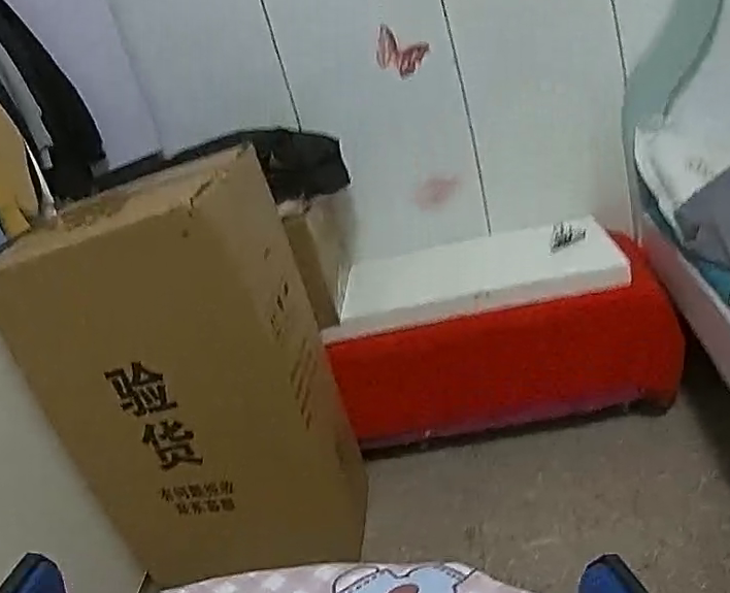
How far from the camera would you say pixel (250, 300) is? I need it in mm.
936

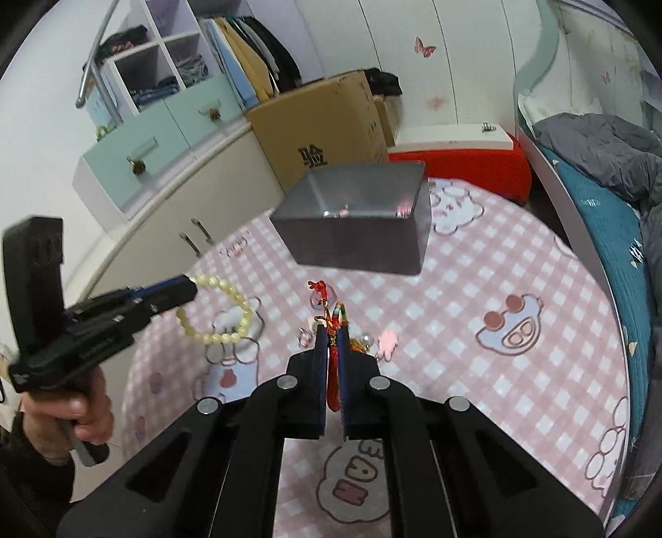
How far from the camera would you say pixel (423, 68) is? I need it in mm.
1022

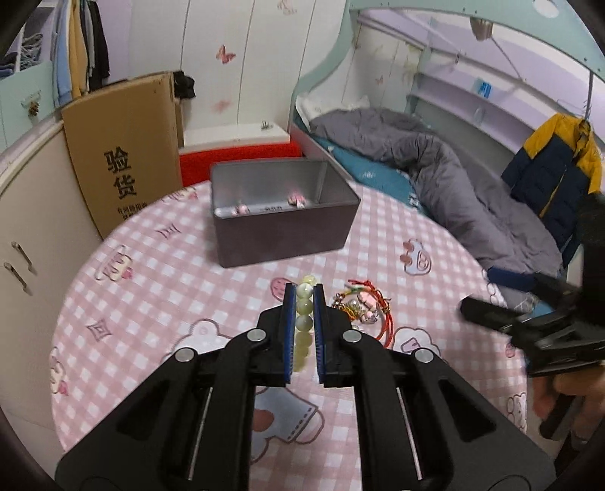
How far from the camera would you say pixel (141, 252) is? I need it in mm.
218

